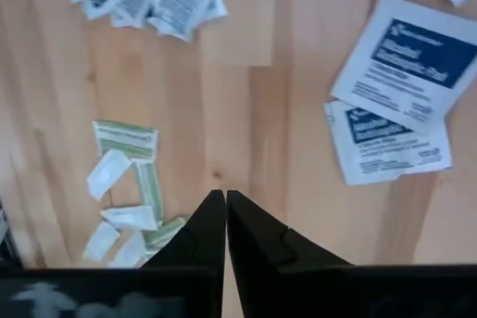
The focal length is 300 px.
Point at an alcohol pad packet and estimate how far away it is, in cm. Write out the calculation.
Location: (422, 53)
Opposite edges: (360, 39), (468, 85)
Size in pixels = sqrt((468 - 360)**2 + (85 - 39)**2) = 117 px
Real size ~ 5.0 cm
Depth = focal length * real size / size in pixels = 300 * 5.0 / 117 = 12.8 cm
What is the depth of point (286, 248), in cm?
6.5
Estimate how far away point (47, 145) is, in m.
0.282
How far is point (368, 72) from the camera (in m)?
0.148
